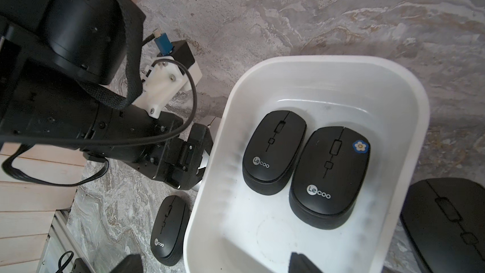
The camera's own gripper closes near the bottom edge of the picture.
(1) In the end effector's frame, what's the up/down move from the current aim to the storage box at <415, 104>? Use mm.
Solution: up: 57 mm
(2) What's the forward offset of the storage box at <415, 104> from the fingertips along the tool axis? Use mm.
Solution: around 74 mm
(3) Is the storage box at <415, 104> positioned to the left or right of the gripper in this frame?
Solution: right
